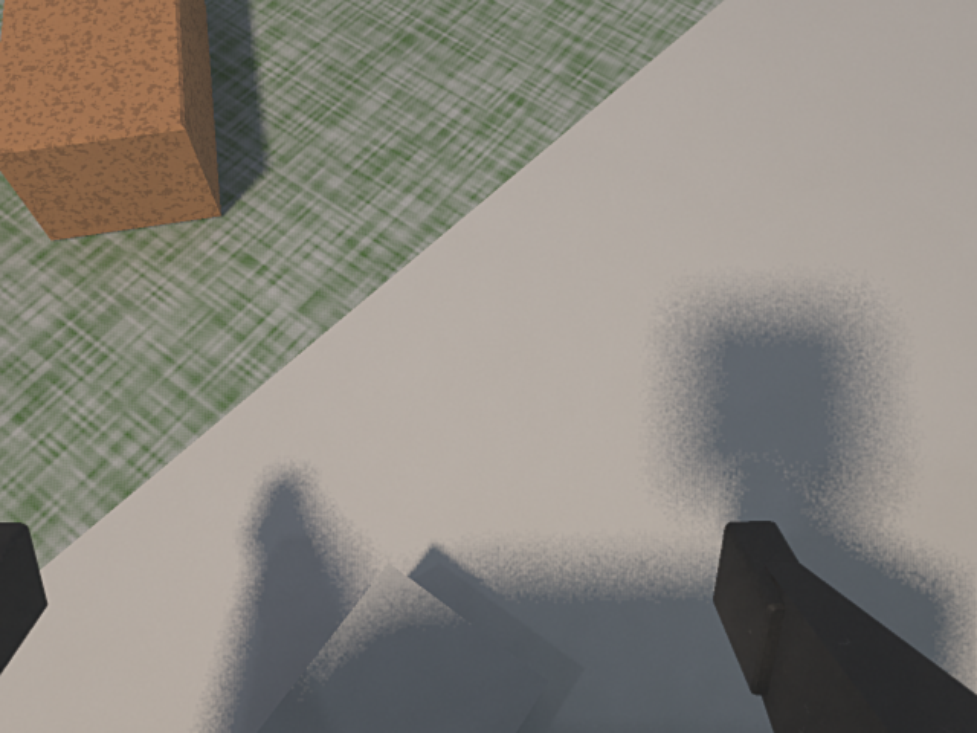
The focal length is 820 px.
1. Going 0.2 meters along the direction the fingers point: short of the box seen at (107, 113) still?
no
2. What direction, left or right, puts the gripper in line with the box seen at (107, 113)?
left
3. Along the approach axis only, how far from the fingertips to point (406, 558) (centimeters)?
4.9 centimeters
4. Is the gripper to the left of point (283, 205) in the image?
no
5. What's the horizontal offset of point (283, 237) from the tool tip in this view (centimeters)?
left 3.5 centimeters
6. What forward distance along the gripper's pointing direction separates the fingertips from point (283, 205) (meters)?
0.123 meters
